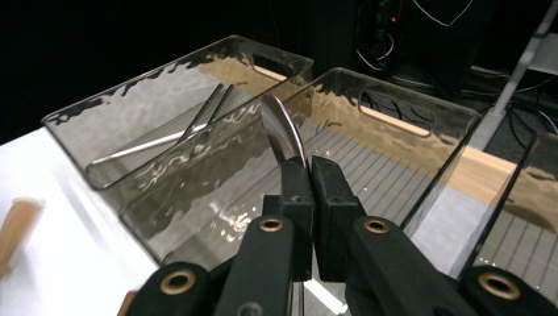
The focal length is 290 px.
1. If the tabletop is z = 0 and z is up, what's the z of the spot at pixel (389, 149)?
About 0.0 cm
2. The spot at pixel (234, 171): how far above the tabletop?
About 3.1 cm
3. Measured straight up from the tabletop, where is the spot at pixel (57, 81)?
About 0.0 cm
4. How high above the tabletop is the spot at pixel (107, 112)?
About 5.2 cm
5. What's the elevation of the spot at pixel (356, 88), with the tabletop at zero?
About 5.7 cm
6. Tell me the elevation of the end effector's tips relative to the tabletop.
About 14.7 cm
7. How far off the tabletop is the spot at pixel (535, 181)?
About 2.9 cm
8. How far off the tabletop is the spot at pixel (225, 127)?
About 6.4 cm
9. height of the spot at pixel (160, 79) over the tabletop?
About 6.0 cm
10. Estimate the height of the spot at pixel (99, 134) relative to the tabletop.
About 3.2 cm
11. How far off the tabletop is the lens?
About 23.1 cm
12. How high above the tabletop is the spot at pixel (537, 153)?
About 5.4 cm
